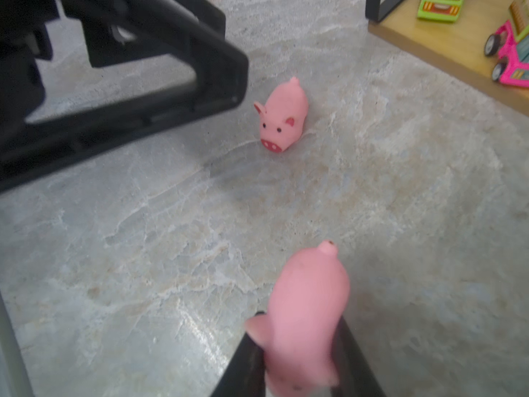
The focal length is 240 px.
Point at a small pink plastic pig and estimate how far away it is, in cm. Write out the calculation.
Location: (293, 332)
Edges: (255, 343), (344, 309)
Size in the image = sqrt((344 - 255)^2 + (343 - 309)^2) = 95 px
Actual size: about 3.1 cm
Distance from the camera = focal length * actual size / size in the image = 240 * 3.1 / 95 = 7.8 cm
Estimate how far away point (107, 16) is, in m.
0.054
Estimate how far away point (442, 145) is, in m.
0.166
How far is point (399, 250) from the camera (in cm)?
14.5
